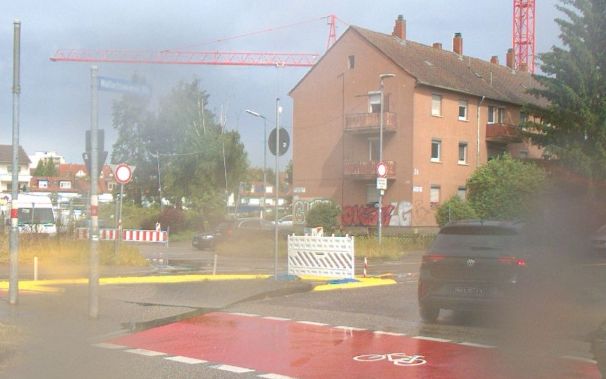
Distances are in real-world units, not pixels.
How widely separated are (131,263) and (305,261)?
26.3ft

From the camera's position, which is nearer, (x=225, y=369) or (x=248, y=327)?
(x=225, y=369)

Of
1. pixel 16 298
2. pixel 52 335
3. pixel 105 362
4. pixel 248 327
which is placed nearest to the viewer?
pixel 105 362

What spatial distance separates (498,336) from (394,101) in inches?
1852

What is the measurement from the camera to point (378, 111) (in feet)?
210

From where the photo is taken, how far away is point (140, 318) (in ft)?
46.8

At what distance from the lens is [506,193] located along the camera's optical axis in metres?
58.8

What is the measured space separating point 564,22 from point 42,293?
2040 inches

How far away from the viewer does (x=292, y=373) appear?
31.1 feet

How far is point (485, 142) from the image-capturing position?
66.3 m

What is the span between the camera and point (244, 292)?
17.9m

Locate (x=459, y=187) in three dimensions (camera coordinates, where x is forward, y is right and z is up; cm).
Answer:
(6350, 1021, 13)

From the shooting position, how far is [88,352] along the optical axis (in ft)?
34.6

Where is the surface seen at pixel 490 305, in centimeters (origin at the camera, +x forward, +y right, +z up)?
(1385, 267, -159)

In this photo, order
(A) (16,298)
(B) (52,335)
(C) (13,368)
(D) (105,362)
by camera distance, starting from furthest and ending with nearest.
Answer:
(A) (16,298) > (B) (52,335) > (D) (105,362) > (C) (13,368)

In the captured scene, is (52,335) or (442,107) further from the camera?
(442,107)

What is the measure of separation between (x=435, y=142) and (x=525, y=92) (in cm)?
722

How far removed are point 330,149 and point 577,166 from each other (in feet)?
51.1

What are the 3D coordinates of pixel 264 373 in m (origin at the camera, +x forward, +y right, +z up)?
(9.59, -0.39, -1.77)

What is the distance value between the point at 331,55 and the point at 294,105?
411 cm

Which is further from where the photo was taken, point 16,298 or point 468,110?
point 468,110

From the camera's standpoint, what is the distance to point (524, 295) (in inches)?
543

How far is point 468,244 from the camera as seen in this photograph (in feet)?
46.5
